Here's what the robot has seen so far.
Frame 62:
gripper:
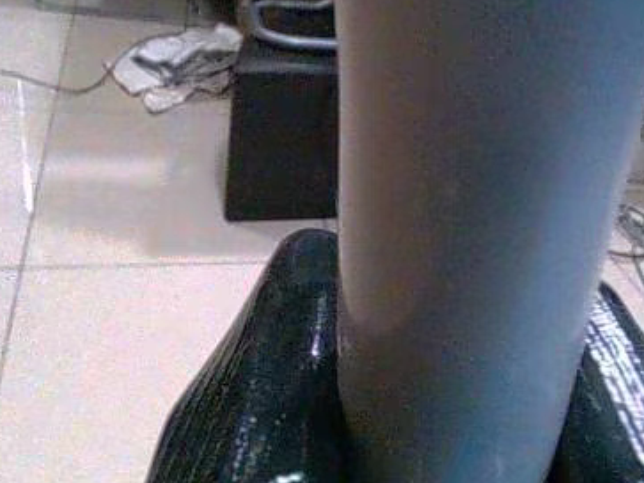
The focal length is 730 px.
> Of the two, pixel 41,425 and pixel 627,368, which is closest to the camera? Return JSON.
{"value": "pixel 627,368"}
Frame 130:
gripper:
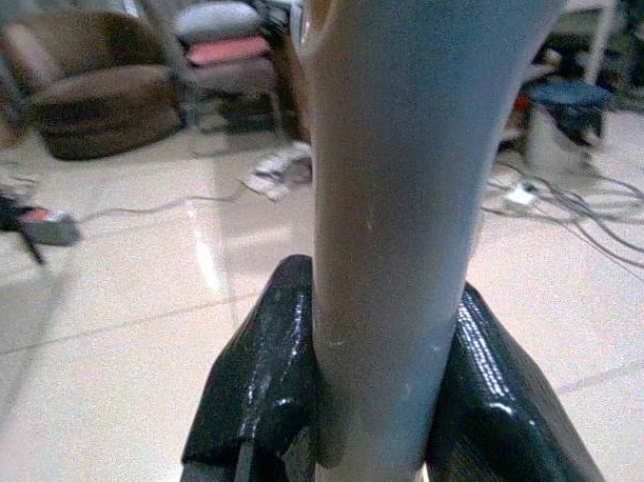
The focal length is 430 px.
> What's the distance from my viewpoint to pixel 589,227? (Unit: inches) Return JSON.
{"value_in": 47.3}
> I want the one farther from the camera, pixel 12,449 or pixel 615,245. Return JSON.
{"value": "pixel 615,245"}
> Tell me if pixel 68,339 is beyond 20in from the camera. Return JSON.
{"value": true}
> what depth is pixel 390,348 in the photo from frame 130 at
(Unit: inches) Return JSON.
{"value_in": 2.2}
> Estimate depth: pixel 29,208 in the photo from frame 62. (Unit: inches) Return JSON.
{"value_in": 44.8}
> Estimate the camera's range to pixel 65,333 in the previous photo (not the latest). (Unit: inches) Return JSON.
{"value_in": 37.7}
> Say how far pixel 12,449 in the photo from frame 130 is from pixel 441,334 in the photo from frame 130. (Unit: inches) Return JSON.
{"value_in": 42.0}
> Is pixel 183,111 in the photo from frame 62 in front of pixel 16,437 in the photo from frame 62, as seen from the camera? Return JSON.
{"value": false}
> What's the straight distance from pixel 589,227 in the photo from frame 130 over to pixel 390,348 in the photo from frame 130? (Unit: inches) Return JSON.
{"value_in": 54.0}
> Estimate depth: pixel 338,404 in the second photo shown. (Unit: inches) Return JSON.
{"value_in": 2.5}
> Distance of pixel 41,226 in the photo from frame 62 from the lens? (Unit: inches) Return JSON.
{"value_in": 43.6}
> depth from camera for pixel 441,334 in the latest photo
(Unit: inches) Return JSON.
{"value_in": 2.3}
